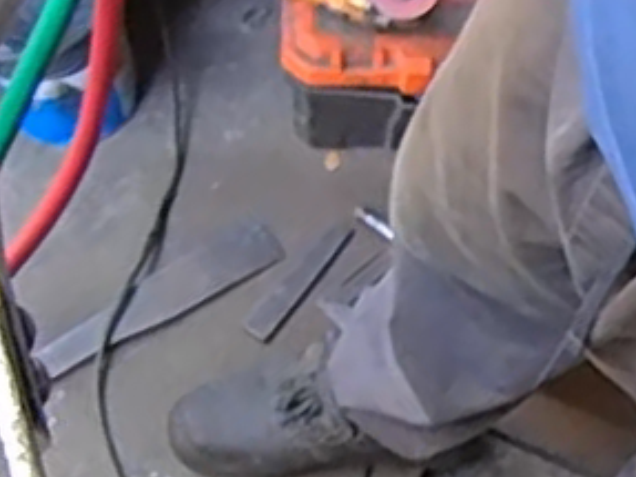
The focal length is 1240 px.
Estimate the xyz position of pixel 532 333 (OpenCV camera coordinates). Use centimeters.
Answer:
(15.8, 6.9, 90.8)

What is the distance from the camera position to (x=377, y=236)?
146.8cm

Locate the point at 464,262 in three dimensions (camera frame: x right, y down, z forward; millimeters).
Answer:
(101, 16, 850)

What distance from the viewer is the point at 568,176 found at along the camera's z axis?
1.934ft

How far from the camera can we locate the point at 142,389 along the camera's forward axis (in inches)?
53.53

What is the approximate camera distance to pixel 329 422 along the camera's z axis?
3.929 ft

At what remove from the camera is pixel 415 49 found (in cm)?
135.6

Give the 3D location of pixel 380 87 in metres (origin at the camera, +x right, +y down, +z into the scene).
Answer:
(0.071, -0.171, 1.387)

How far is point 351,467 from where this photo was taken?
4.185 ft

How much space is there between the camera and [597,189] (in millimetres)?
587

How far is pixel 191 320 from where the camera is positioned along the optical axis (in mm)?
1404

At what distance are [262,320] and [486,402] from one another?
0.457 meters

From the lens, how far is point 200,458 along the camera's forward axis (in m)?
1.269

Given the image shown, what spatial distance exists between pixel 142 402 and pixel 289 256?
0.241 meters
